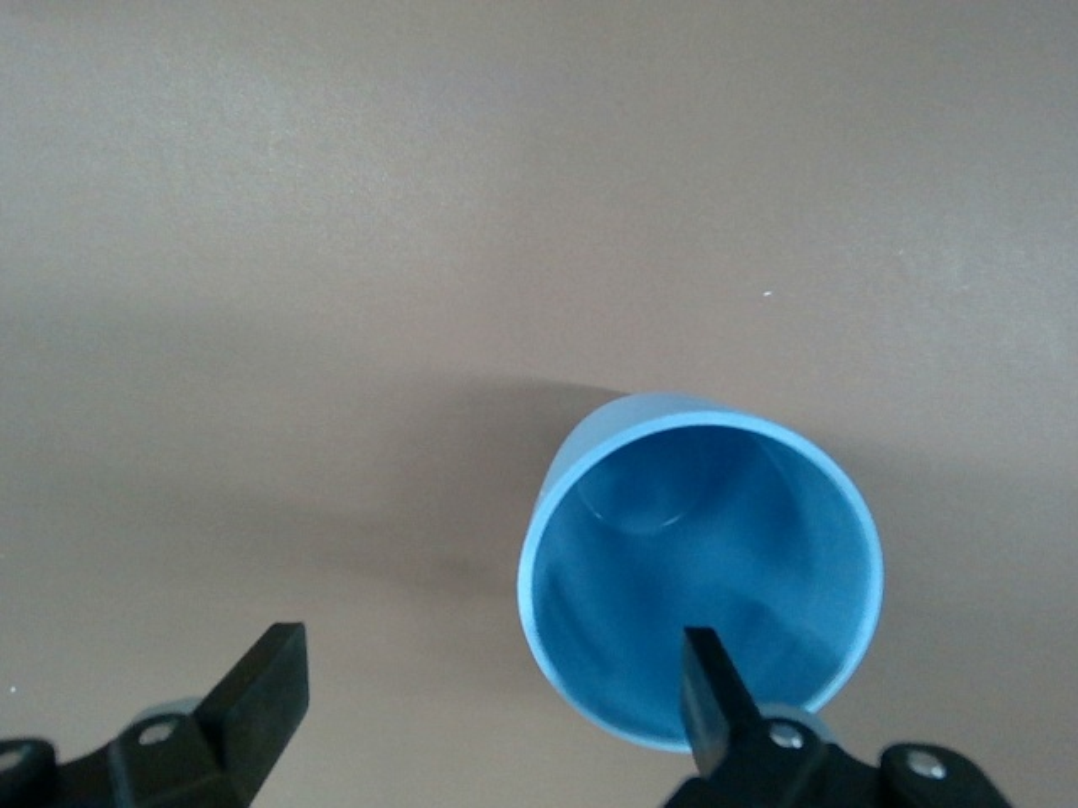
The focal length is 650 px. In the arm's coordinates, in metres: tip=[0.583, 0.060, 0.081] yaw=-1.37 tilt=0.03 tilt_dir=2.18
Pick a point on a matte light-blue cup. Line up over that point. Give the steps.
Matte light-blue cup: pixel (686, 512)
Where the gripper would land: (518, 534)
Offset right in the picture ≈ 0.063 m
Offset up in the picture ≈ 0.009 m
Picture right, in the arm's axes = (cos(yaw), sin(yaw)) = (cos(-1.37), sin(-1.37)) = (0.199, -0.980)
Picture up, in the arm's axes = (-sin(yaw), cos(yaw)) = (0.980, 0.199)
Move = offset right × picture right + offset up × picture up = 0.063 × (0.199, -0.980) + 0.009 × (0.980, 0.199) = (0.021, -0.060) m
Target = tip + move = (0.583, 0.060) + (0.021, -0.060) = (0.604, 0.000) m
Distance to move = √(0.021² + (-0.060)²) = 0.064 m
Lined up before the move (within 0.02 m)? 0.064 ≥ 0.02, so no
